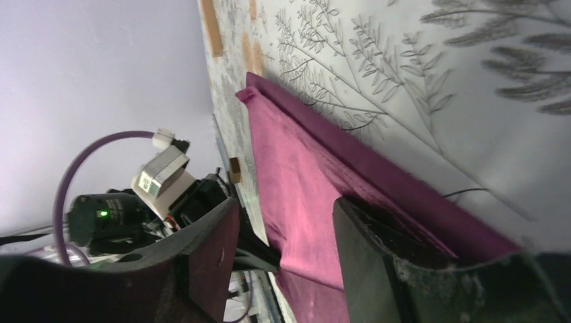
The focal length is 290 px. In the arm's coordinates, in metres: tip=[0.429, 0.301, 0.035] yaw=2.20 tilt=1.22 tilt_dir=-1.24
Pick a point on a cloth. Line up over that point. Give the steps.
Cloth: pixel (318, 166)
Going straight down, the gripper lands at: (331, 189)
Offset right in the image: about -0.015 m
Offset up in the image: about 0.005 m
Image right, in the arm's axes = (cos(yaw), sin(yaw)) = (cos(2.20), sin(2.20)) = (-0.589, 0.808)
Image up, in the arm's axes = (-sin(yaw), cos(yaw)) = (-0.808, -0.589)
Move = offset right * image right + offset up * image up = -0.015 * (-0.589, 0.808) + 0.005 * (-0.808, -0.589) = (0.005, -0.015) m
New position = tip + move = (0.429, 0.301) + (0.005, -0.015) = (0.434, 0.286) m
Distance to move = sqrt(0.005^2 + (-0.015)^2) = 0.016 m
Already lined up (within 0.02 m)? 0.016 < 0.02, so yes
